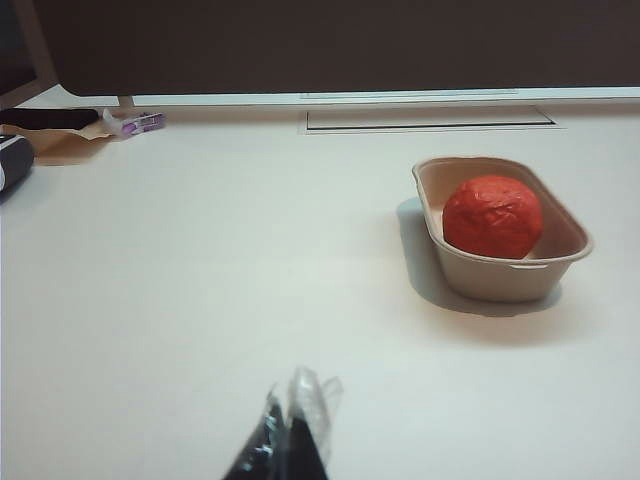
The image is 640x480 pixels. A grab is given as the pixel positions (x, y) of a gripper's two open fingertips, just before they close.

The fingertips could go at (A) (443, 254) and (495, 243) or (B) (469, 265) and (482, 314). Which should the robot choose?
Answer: B

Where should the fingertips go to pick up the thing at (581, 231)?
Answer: [[391, 224], [447, 224]]

